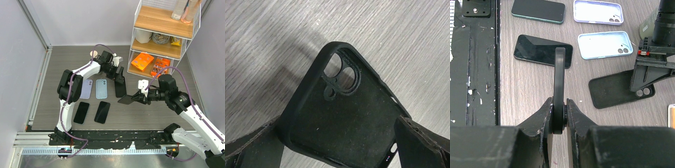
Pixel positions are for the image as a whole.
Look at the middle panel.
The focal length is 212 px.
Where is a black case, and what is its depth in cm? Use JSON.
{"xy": [343, 118], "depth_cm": 15.3}
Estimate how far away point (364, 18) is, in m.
0.180
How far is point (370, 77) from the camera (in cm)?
16.1
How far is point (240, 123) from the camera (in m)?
0.151
